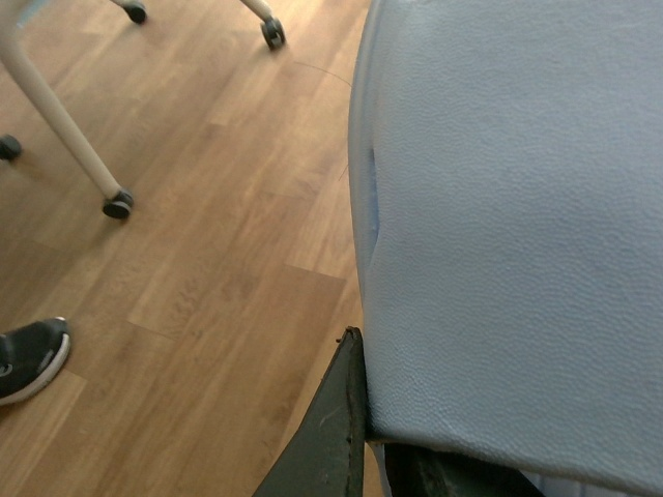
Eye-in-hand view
- farther target (the white sole seen at (44,380), the point at (395,130)): The white sole seen at (44,380).
- the point at (439,375) camera range: 2.5 inches.
- est. distance the pale blue pebbled slide slipper seen at (508,207) to the white sole seen at (44,380): 29.8 inches.
- depth reading for the pale blue pebbled slide slipper seen at (508,207): 2.3 inches.
- depth at the point at (388,245): 2.9 inches.
